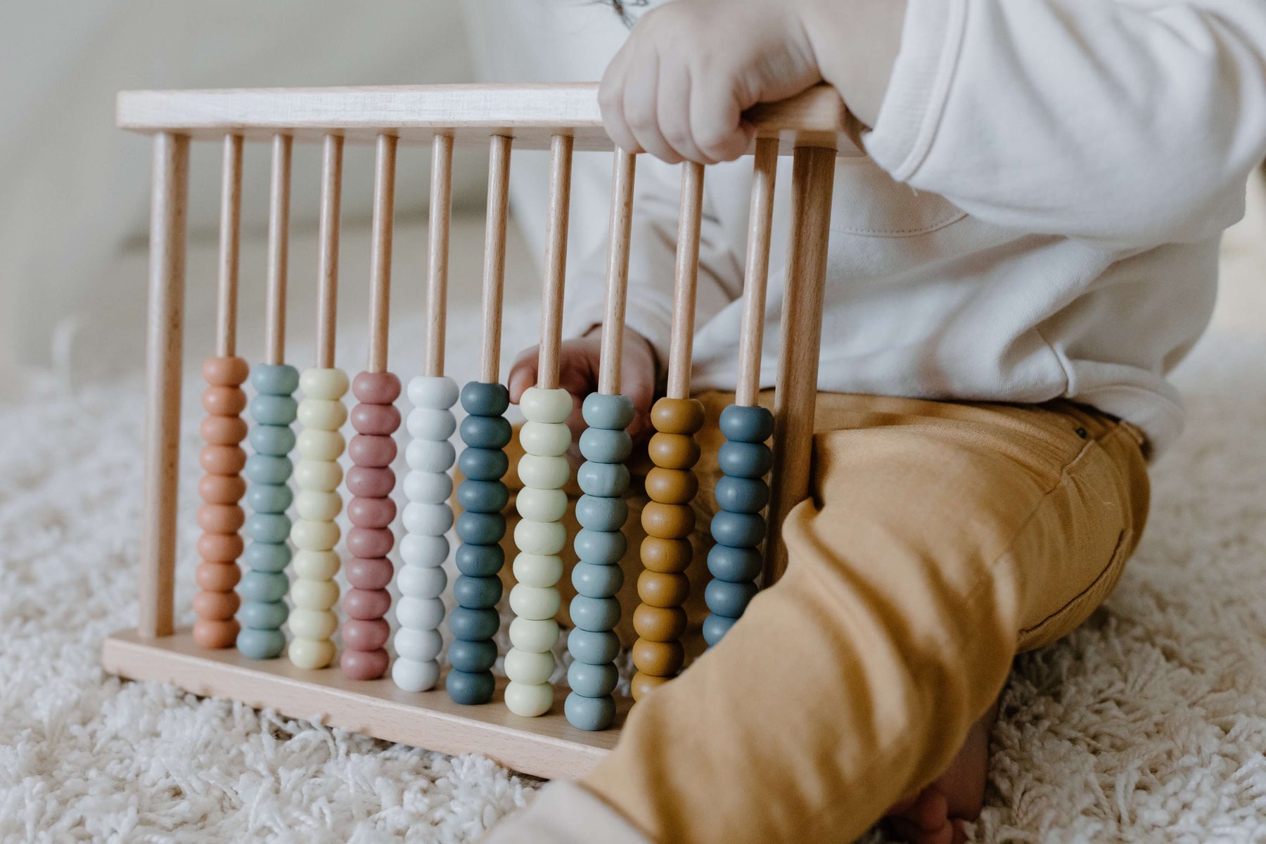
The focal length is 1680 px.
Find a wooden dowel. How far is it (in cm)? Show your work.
Position in the image: (164, 386)
Edges: (156, 636), (171, 136)
Size in the image = √((171 − 156)² + (636 − 136)²) = 500 px
Actual size ≈ 17.6 cm
Depth = focal length × actual size / size in the image = 1680 × 17.6 / 500 = 59.1 cm
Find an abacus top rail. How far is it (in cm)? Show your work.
Position in the image: (446, 113)
Edges: (117, 107), (851, 118)
Size in the image = √((851 − 117)² + (118 − 107)²) = 734 px
Actual size ≈ 22.8 cm
Depth = focal length × actual size / size in the image = 1680 × 22.8 / 734 = 52.2 cm
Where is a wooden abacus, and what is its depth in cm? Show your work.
Position in the image: (484, 429)
Edges: (134, 677), (843, 110)
Size in the image = √((843 − 134)² + (677 − 110)²) = 908 px
Actual size ≈ 29.1 cm
Depth = focal length × actual size / size in the image = 1680 × 29.1 / 908 = 53.8 cm
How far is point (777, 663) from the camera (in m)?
0.445
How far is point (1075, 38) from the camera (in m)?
0.452
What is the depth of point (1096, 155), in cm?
45.3
